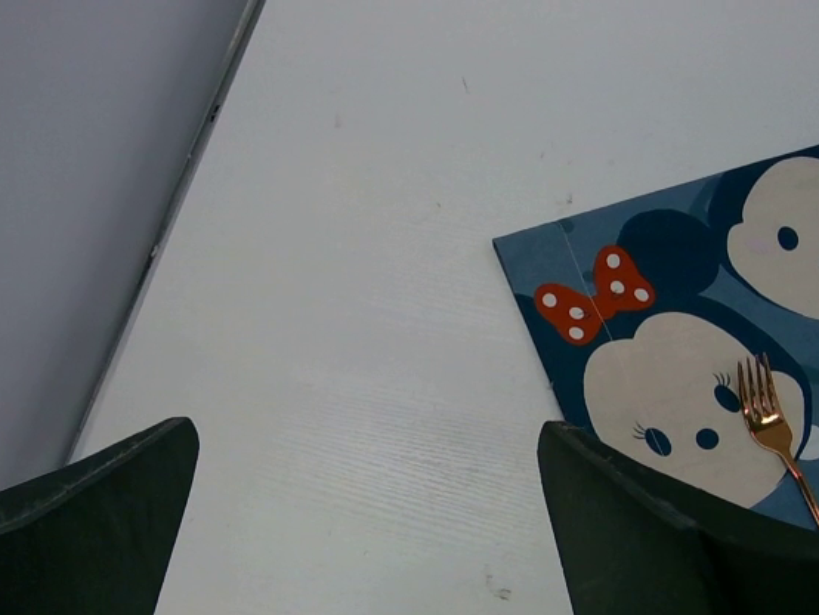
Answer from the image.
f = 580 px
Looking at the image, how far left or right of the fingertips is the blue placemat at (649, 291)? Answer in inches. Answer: Estimate: 7.1 in to the right.
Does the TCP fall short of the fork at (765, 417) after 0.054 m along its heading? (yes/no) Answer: Yes
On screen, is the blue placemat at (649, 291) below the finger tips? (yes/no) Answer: No.
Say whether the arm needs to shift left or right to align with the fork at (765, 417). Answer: Should be right.
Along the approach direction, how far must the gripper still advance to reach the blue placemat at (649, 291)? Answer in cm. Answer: The blue placemat at (649, 291) is 20.3 cm ahead.
